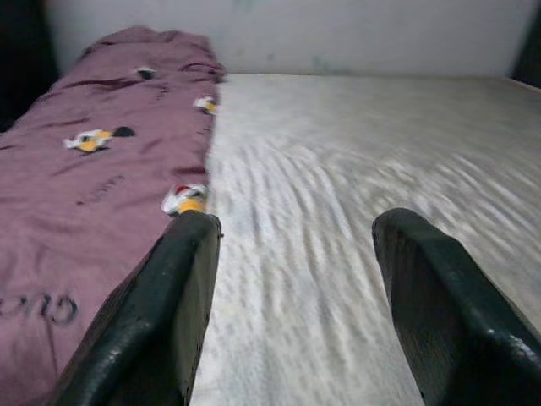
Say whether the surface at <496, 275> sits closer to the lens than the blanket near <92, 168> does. yes
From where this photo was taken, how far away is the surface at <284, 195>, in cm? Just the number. 59
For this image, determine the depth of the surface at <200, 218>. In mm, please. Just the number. 88
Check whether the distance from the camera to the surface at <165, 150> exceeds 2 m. no
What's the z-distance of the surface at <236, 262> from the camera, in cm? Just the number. 44
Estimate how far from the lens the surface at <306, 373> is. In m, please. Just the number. 0.32
